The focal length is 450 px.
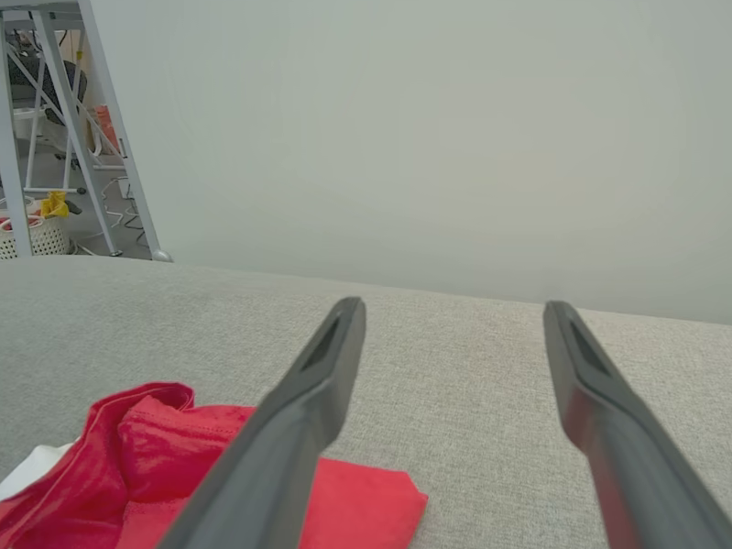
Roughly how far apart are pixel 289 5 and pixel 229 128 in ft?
0.721

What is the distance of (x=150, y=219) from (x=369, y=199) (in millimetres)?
476

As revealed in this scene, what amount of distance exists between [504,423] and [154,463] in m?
0.206

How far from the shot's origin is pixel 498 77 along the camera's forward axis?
0.545 metres

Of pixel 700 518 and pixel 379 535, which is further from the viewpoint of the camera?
pixel 379 535

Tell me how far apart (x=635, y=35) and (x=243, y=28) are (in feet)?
1.718

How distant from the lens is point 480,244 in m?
0.659

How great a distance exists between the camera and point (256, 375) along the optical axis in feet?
1.200

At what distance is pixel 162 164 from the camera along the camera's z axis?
0.854 metres

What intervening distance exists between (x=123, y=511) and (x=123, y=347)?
202 mm

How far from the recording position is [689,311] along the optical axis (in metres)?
0.568

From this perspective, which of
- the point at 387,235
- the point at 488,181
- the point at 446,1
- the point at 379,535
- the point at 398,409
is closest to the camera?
the point at 379,535

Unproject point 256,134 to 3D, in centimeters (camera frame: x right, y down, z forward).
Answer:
(-17.0, -22.1, 73.8)

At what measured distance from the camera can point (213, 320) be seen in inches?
17.57

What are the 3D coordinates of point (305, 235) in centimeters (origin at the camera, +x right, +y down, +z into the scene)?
(-10.1, -6.7, 78.9)

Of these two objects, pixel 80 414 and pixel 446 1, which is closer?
pixel 80 414

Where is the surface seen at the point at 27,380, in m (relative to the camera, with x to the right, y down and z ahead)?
(-0.263, 0.083, 0.387)

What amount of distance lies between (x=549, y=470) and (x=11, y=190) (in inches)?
57.03

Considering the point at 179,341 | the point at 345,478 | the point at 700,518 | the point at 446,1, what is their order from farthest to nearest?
the point at 446,1, the point at 179,341, the point at 345,478, the point at 700,518

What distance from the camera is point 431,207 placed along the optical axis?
0.666 metres

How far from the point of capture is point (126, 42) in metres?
0.763

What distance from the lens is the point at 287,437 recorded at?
75 millimetres

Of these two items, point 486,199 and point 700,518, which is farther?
point 486,199
